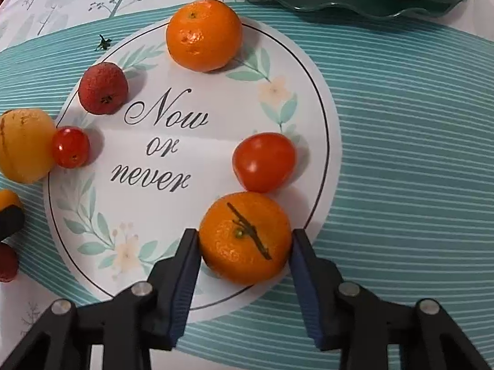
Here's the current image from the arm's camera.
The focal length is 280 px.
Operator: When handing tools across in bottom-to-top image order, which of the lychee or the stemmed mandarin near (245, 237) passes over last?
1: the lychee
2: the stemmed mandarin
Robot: 1: the lychee
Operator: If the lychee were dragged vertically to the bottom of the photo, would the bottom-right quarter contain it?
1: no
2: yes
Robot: 1: no
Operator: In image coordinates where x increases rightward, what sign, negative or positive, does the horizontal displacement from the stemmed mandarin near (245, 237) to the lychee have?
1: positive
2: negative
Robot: 2: negative
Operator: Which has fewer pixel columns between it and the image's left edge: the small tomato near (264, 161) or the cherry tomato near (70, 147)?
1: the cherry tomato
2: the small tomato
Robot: 1: the cherry tomato
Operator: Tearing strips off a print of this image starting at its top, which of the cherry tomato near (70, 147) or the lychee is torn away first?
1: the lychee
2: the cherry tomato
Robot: 1: the lychee
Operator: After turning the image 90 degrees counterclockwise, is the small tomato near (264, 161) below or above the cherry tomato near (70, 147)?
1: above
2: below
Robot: 1: above
